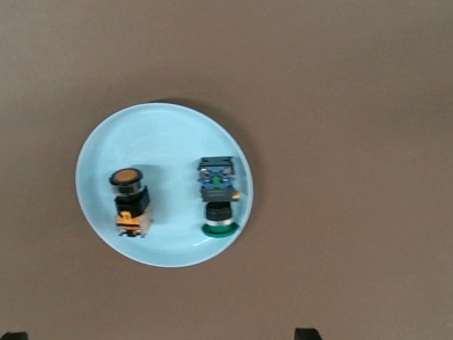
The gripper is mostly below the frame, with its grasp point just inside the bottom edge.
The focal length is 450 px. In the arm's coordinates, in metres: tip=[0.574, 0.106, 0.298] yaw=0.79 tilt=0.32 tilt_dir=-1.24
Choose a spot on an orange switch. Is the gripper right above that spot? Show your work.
Orange switch: pixel (127, 199)
Spot straight below the gripper: (226, 118)
Offset right in the image ~ -0.097 m
Offset up in the image ~ -0.076 m
Image right, in the arm's axes = (cos(yaw), sin(yaw)) = (cos(0.79), sin(0.79)) = (0.704, 0.710)
Image up, in the arm's axes = (-sin(yaw), cos(yaw)) = (-0.710, 0.704)
Move = offset right * image right + offset up * image up = -0.097 * (0.704, 0.710) + (-0.076) * (-0.710, 0.704) = (-0.014, -0.122) m
Target = tip + move = (0.574, 0.106) + (-0.014, -0.122) = (0.560, -0.016) m
Distance to move = sqrt((-0.014)**2 + (-0.122)**2) = 0.123 m
Lined up (within 0.02 m)? 0.123 >= 0.02, so no
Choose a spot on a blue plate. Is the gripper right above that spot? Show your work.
Blue plate: pixel (162, 246)
Spot straight below the gripper: (226, 118)
Offset right in the image ~ -0.070 m
Offset up in the image ~ -0.147 m
Image right, in the arm's axes = (cos(yaw), sin(yaw)) = (cos(0.79), sin(0.79)) = (0.704, 0.710)
Image up, in the arm's axes = (-sin(yaw), cos(yaw)) = (-0.710, 0.704)
Move = offset right * image right + offset up * image up = -0.070 * (0.704, 0.710) + (-0.147) * (-0.710, 0.704) = (0.055, -0.153) m
Target = tip + move = (0.574, 0.106) + (0.055, -0.153) = (0.629, -0.047) m
Distance to move = sqrt(0.055**2 + (-0.153)**2) = 0.163 m
Lined up (within 0.02 m)? 0.163 >= 0.02, so no
